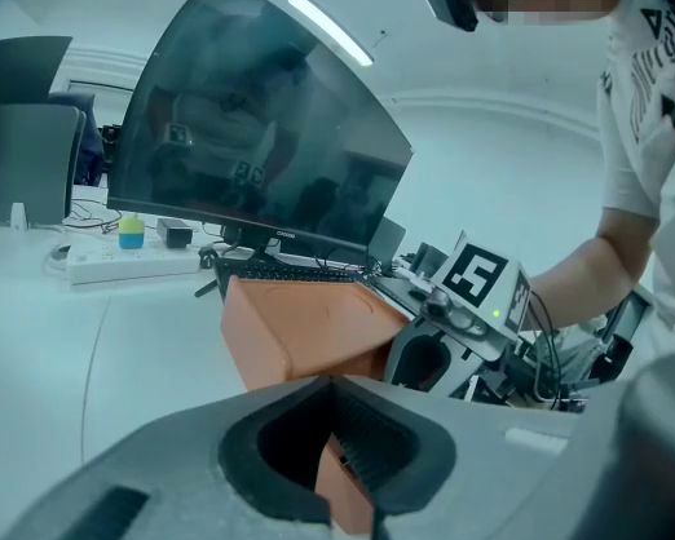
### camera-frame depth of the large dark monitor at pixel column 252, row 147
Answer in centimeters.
27.3 centimeters

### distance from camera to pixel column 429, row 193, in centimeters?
236.0 centimeters

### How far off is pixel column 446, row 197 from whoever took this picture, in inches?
87.3 inches

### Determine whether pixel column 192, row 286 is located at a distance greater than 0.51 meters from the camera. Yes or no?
No

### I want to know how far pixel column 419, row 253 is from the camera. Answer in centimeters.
131.8 centimeters

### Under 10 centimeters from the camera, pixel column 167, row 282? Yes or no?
No

